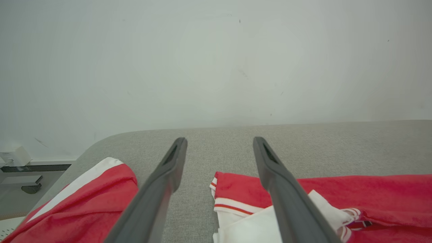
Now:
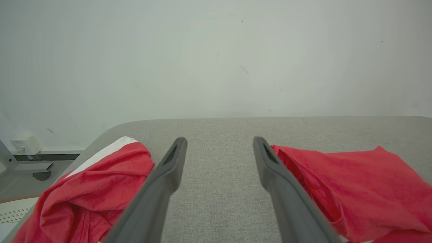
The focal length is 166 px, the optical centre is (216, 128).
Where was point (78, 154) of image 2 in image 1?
[69, 165]
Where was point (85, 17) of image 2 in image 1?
[70, 20]
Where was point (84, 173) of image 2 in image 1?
[50, 217]
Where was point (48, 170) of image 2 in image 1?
[38, 183]
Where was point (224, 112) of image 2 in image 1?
[222, 118]
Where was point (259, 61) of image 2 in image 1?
[258, 64]
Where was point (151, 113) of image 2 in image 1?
[144, 121]
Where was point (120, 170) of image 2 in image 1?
[96, 208]
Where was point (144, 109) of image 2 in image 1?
[137, 116]
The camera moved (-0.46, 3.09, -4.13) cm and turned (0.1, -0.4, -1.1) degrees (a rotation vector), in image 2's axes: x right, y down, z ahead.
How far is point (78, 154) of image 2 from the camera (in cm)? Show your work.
Same point in image 1: (69, 165)
Lens distortion: too large to triangulate
Estimated depth ≈ 80.6 cm
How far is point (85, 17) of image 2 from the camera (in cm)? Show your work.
Same point in image 1: (70, 20)
Lens distortion: too large to triangulate
Estimated depth ≈ 53.9 cm
